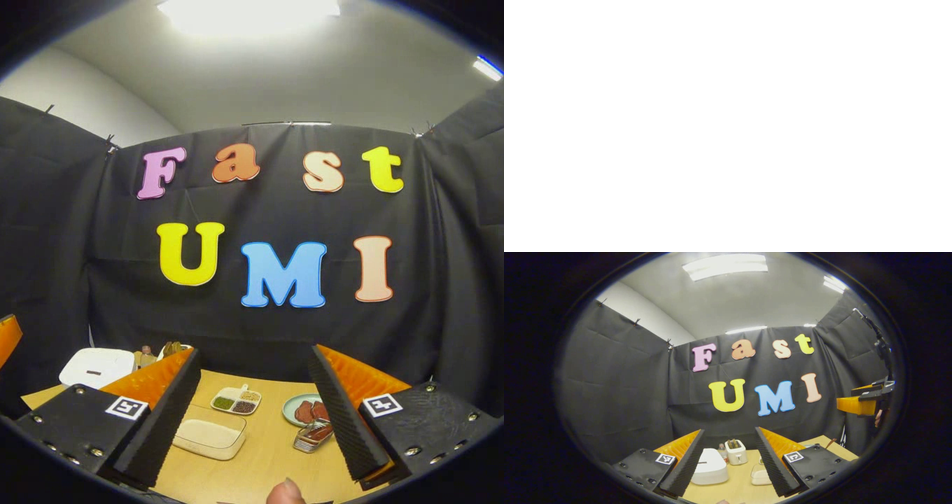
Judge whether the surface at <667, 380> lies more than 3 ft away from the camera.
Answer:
yes
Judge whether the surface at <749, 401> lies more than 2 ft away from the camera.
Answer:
yes
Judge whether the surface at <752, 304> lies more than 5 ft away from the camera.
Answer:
yes
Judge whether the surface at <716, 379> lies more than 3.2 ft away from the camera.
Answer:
yes
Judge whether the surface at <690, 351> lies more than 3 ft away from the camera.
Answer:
yes
